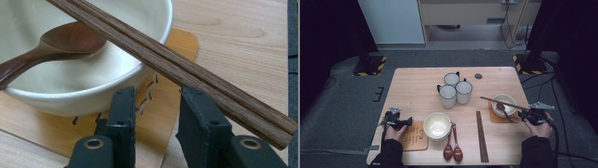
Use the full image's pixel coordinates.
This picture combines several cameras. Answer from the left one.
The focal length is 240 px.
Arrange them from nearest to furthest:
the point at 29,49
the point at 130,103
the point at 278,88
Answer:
the point at 130,103
the point at 29,49
the point at 278,88

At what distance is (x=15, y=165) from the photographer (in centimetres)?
15.3

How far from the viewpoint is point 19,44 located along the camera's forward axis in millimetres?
166

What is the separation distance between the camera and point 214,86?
0.307 feet

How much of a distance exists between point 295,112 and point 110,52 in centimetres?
89.6

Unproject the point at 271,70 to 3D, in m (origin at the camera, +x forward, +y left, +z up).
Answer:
(0.206, -0.104, 0.011)

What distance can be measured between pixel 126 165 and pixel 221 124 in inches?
1.31

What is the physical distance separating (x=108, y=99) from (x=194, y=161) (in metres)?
0.050

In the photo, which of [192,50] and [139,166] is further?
[192,50]

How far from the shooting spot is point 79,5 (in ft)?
0.415

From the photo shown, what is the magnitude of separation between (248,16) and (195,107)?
19.3cm

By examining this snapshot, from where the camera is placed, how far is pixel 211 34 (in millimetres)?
225

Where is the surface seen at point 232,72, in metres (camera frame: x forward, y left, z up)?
(0.203, -0.070, 0.009)

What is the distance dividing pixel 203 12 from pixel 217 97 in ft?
0.555

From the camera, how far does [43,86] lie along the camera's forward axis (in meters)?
0.180

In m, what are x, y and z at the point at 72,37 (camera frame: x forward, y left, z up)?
(0.169, 0.055, 0.034)

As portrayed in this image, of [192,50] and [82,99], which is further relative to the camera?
[192,50]

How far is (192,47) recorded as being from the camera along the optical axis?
0.212 meters

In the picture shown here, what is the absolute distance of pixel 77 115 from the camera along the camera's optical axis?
0.134 metres

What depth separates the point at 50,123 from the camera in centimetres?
16.7

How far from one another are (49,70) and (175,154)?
0.120 metres

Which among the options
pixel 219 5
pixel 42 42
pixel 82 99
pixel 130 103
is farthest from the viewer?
pixel 219 5
